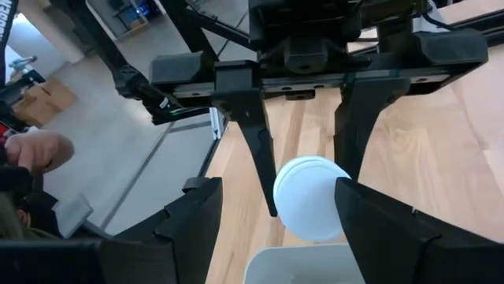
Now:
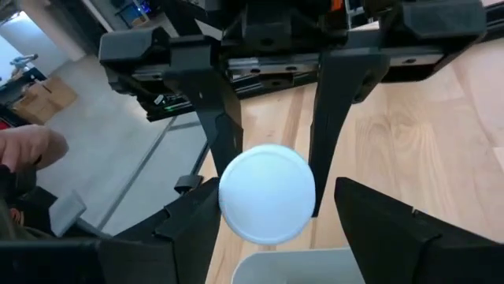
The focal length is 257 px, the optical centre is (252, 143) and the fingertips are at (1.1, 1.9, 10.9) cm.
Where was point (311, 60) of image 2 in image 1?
[337, 79]
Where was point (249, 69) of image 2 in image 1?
[281, 87]
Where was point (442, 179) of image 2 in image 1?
[436, 179]
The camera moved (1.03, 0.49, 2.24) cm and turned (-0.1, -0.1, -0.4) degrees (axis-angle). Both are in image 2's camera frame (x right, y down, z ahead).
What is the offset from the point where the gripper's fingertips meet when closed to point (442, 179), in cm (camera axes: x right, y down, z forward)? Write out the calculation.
Match in image 1: (436, 179)
Lens distortion: small
Corrected for the turn = (436, 179) rotated by (0.1, 0.1, 0.4) degrees = (436, 180)
Disparity in x = 436 - 442 = -6 px, too small to triangulate
Estimated depth ≈ 27.9 cm
Right of the camera ≈ 21.0 cm
Down from the camera ≈ 4.0 cm
Offset = (right, down, depth) - fingertips = (21.0, 4.0, 27.9) - (1.1, 1.9, 10.9) = (19.9, 2.1, 17.0) cm
Between the fingers? no
